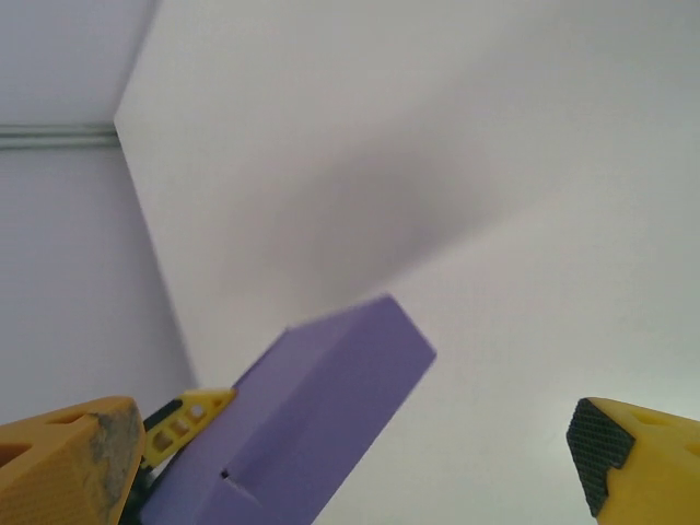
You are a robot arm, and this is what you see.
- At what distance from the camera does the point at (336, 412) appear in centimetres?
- 18.4 cm
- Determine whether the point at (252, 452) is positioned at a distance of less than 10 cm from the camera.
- nope
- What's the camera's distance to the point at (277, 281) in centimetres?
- 46.2 cm
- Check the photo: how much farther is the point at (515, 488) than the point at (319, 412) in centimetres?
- 11.2 cm
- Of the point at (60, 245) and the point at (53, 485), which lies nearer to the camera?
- the point at (53, 485)
